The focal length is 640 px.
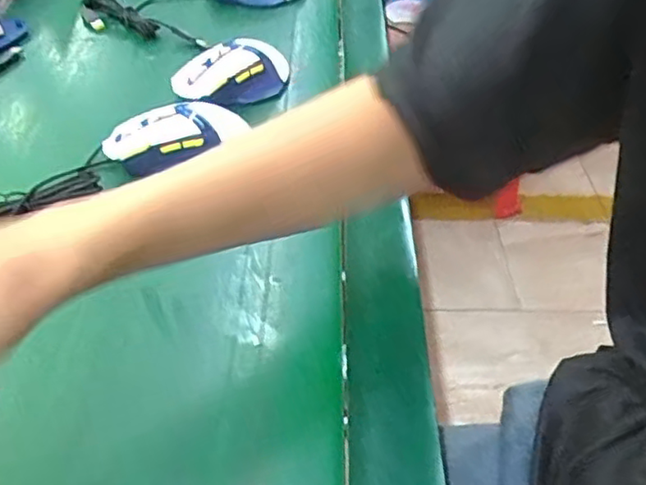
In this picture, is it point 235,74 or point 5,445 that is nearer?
point 5,445

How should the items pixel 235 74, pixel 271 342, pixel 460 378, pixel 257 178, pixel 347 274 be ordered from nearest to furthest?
pixel 257 178
pixel 271 342
pixel 347 274
pixel 235 74
pixel 460 378

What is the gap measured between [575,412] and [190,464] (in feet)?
0.759

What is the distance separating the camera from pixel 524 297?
4.537 feet

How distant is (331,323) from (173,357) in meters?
0.103

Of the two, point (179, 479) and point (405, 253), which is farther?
point (405, 253)

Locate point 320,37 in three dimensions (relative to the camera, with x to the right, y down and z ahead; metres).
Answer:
(-0.003, -0.234, 0.721)

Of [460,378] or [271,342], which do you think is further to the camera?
[460,378]

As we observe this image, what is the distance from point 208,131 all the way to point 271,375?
0.720ft

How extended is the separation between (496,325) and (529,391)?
37.41 inches

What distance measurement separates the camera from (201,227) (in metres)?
0.301

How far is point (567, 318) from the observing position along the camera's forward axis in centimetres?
137.1

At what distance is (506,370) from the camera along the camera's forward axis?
1270 millimetres

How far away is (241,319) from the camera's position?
16.54 inches

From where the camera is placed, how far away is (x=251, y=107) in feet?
1.981

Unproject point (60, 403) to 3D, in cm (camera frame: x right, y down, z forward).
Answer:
(-15.2, 9.3, 37.1)

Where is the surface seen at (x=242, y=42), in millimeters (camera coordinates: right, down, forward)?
(-77, -192, 607)

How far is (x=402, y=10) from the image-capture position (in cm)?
113.5

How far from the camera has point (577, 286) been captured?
140.9cm

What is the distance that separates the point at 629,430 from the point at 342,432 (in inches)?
6.45

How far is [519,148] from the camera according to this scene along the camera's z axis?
347 millimetres

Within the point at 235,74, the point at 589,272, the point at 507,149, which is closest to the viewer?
the point at 507,149

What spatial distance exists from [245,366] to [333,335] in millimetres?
61
